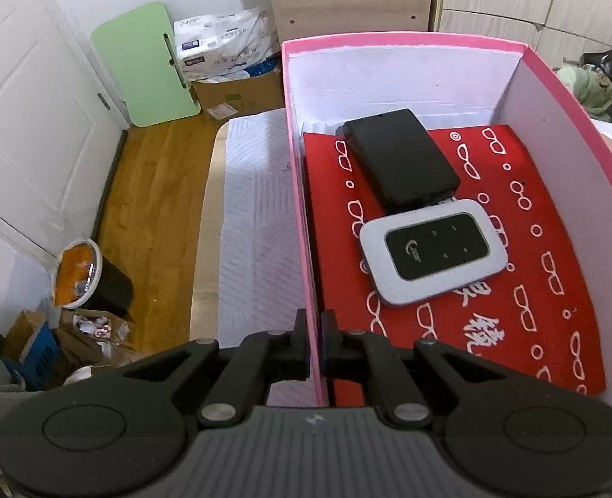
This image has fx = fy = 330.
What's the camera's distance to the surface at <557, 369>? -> 164 millimeters
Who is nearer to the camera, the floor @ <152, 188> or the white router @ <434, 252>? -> the white router
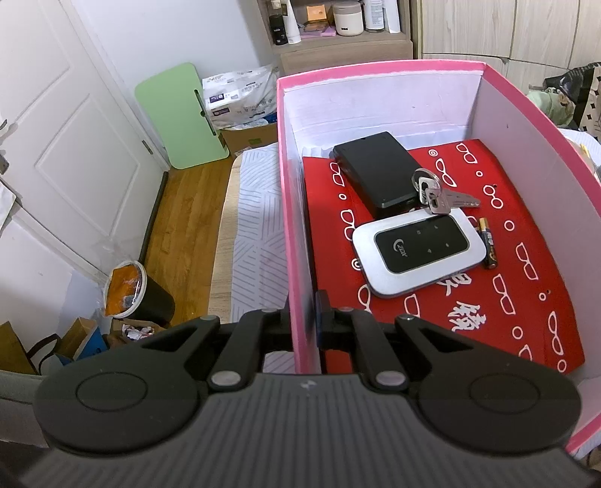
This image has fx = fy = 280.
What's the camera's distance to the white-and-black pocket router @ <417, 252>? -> 193 millimeters
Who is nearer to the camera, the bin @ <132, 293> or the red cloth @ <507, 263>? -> the red cloth
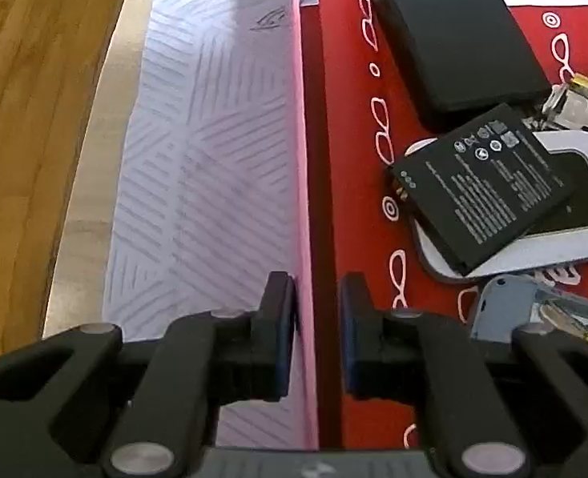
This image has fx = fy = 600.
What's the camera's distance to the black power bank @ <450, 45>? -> 243 millimeters
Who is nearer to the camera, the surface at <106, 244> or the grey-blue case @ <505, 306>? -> the grey-blue case @ <505, 306>
